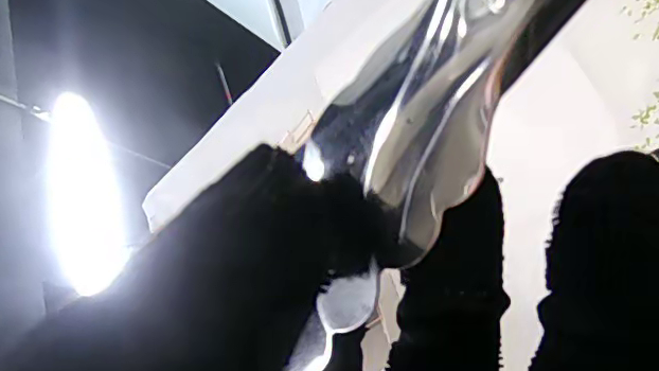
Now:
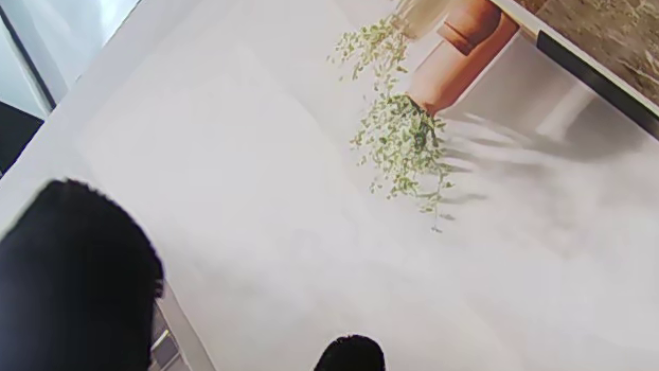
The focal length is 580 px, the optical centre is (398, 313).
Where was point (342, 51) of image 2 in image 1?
[645, 2]
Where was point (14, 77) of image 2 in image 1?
[258, 4]
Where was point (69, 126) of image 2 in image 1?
[310, 55]
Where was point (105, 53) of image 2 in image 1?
out of view
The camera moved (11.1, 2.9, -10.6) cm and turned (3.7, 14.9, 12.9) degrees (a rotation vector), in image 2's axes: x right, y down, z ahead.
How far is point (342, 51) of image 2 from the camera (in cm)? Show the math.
In image 1: (645, 2)
Lens distortion: small
Corrected for the turn = (645, 2) rotated by (-3.7, -14.9, -12.9) degrees = (414, 38)
Shift in x = 414 − 342 = 72 px
Pixels from centre = 414 − 398 = 16 px
Depth = (focal length × move right − pixels from centre × move ahead) / shift = (580 × 11.1 − 16 × (-10.6)) / 72 = (6438 − (-169.6)) / 72 = 6607.6 / 72 = 91.8 cm
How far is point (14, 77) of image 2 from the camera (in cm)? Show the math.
In image 1: (258, 4)
Lens distortion: small
Corrected for the turn = (258, 4) rotated by (-3.7, -14.9, -12.9) degrees = (22, 77)
Shift in x = 22 − 14 = 8 px, too small to triangulate
Depth by eye ≈ 280.5 cm
